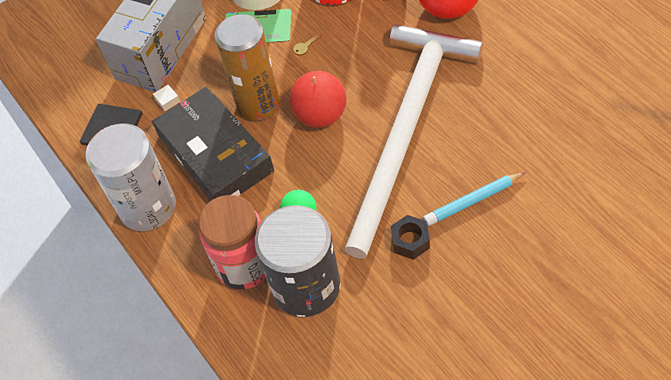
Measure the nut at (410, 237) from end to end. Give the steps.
True span ≈ 4.9 cm
Edge pixels: (407, 214), (413, 259)
Span in the image = √((413 − 407)² + (259 − 214)²) = 45 px
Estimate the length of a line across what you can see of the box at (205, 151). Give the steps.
True span ≈ 8.2 cm
Edge pixels: (185, 168), (240, 123)
Span in the image = √((240 − 185)² + (168 − 123)²) = 71 px
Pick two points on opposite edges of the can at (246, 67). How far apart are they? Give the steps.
True span ≈ 5.0 cm
Edge pixels: (226, 74), (270, 60)
Span in the image = √((270 − 226)² + (74 − 60)²) = 46 px
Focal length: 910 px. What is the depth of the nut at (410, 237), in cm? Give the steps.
Distance from the camera = focal length × true span / span in the image = 910 × 4.9 / 45 = 99.1 cm
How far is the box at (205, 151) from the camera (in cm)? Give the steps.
Distance from the camera = focal length × true span / span in the image = 910 × 8.2 / 71 = 105.1 cm
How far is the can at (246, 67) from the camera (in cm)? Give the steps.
Distance from the camera = focal length × true span / span in the image = 910 × 5.0 / 46 = 98.9 cm
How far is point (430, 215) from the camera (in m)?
0.977
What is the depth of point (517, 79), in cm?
107.8
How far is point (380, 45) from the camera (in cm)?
112.6
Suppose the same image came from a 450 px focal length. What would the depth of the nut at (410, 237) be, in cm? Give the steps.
Distance from the camera = focal length × true span / span in the image = 450 × 4.9 / 45 = 49.0 cm
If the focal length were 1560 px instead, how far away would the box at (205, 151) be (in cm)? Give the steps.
Distance from the camera = focal length × true span / span in the image = 1560 × 8.2 / 71 = 180.2 cm
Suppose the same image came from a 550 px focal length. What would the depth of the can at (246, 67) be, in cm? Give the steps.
Distance from the camera = focal length × true span / span in the image = 550 × 5.0 / 46 = 59.8 cm
